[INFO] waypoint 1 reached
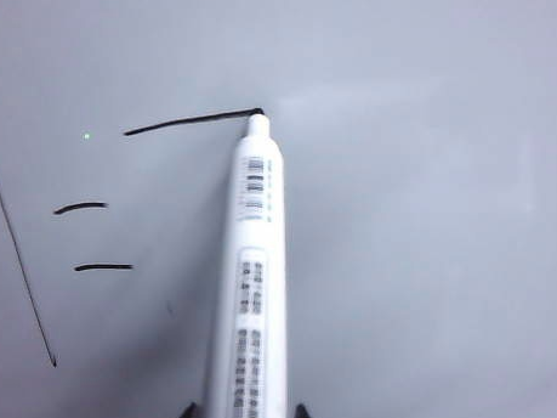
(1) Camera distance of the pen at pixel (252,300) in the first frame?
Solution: 0.108m.
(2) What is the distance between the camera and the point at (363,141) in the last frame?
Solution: 0.168m.
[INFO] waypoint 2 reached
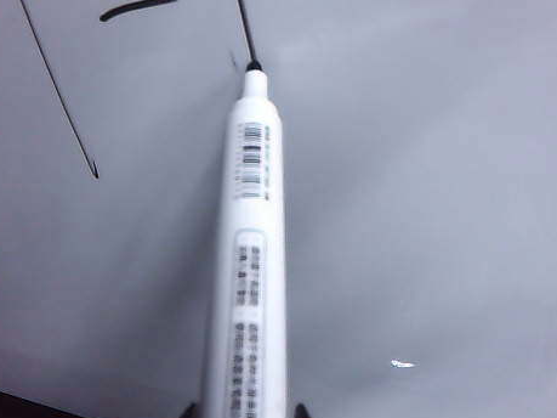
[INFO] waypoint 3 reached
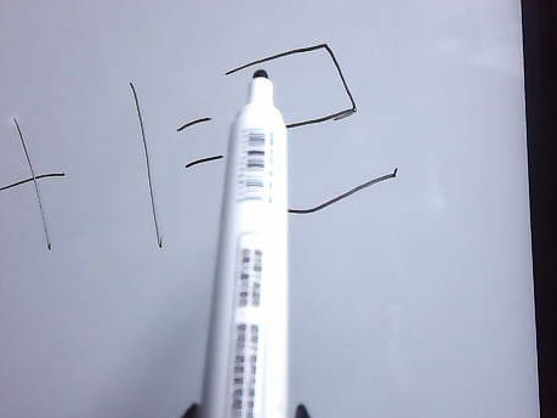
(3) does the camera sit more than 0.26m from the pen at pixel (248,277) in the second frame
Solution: No.
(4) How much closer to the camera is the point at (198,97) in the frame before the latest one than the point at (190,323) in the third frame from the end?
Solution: 0.056m.
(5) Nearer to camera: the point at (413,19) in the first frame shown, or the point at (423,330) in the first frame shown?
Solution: The point at (413,19) in the first frame shown.
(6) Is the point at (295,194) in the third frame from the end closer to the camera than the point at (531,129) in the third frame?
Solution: Yes.
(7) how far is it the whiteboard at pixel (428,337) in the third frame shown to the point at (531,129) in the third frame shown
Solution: 0.174m.
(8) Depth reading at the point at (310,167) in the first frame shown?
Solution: 0.179m.
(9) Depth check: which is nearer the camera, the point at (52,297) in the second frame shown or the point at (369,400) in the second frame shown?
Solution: The point at (369,400) in the second frame shown.
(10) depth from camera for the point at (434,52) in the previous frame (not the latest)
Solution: 0.139m.
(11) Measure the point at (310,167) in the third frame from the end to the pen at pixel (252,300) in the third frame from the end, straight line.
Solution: 0.079m.
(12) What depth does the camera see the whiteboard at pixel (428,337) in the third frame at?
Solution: 0.425m.
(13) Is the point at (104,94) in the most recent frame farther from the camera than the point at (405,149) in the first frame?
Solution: Yes.
